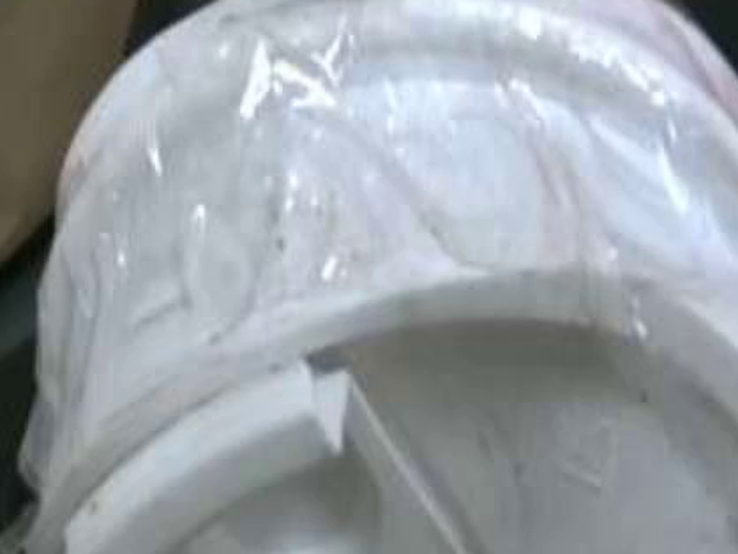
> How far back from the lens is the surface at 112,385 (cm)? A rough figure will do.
8
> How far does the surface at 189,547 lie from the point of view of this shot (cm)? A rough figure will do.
8
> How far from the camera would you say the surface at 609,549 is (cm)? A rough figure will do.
8
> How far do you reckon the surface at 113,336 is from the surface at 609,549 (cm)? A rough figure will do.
5
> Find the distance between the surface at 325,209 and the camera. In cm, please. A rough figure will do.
7
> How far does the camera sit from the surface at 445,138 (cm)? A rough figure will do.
8
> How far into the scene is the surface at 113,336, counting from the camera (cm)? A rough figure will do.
8
